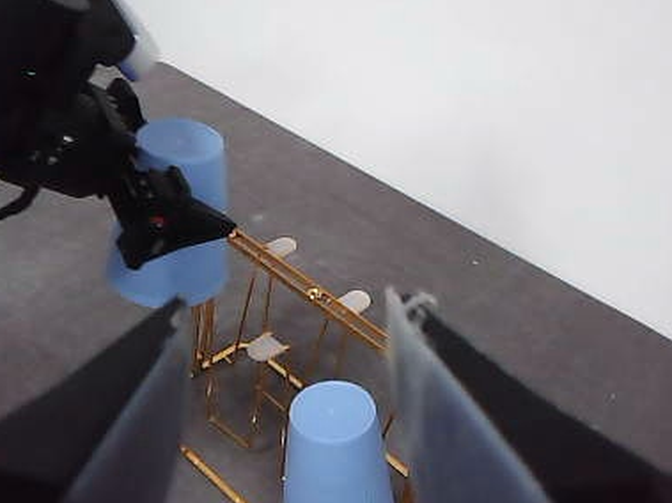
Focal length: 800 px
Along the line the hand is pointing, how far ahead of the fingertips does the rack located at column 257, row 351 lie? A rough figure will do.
~36 centimetres

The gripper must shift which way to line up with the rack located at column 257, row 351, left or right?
left

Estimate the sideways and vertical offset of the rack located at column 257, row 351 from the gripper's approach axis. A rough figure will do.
3 centimetres to the left, 26 centimetres down

